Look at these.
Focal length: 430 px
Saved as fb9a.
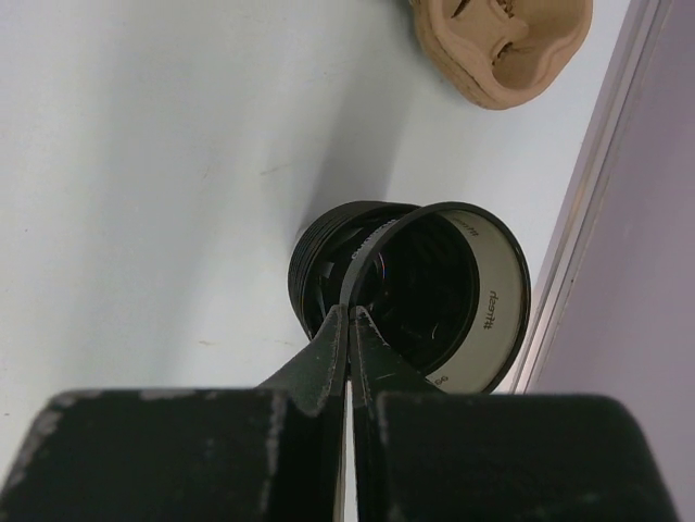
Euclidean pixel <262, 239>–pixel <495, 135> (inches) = 8.2
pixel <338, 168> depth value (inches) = 12.7
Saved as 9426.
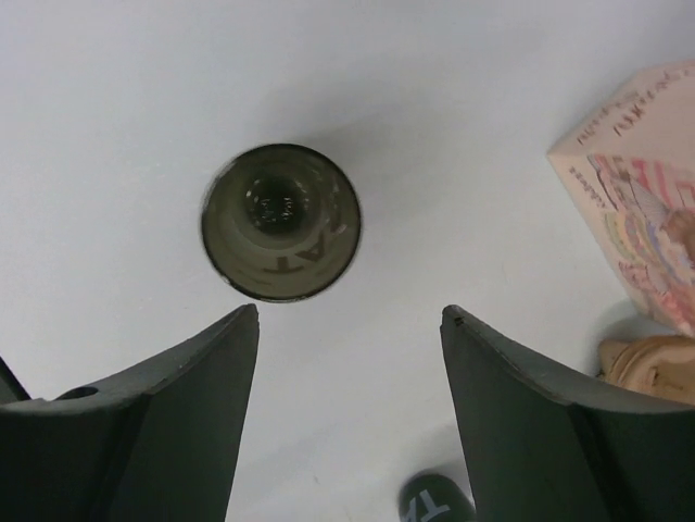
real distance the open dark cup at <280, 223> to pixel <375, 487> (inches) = 10.8
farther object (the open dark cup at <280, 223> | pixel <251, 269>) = open dark cup at <280, 223>
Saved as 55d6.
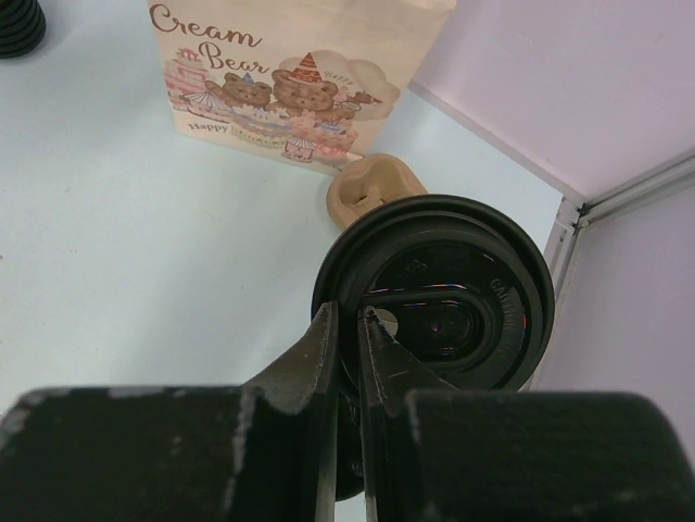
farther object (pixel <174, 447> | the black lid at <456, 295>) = black lid at <456, 295>
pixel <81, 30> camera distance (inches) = 19.0
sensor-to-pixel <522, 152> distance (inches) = 24.7
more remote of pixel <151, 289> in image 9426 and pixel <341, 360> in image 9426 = pixel <341, 360> in image 9426
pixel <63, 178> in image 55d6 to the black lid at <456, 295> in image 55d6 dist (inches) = 17.9
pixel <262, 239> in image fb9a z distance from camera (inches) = 12.6
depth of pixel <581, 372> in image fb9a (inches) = 15.9
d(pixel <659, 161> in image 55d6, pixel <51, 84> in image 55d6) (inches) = 28.9
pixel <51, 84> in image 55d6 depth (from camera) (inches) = 18.0
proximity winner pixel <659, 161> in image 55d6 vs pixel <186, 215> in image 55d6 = pixel <186, 215> in image 55d6
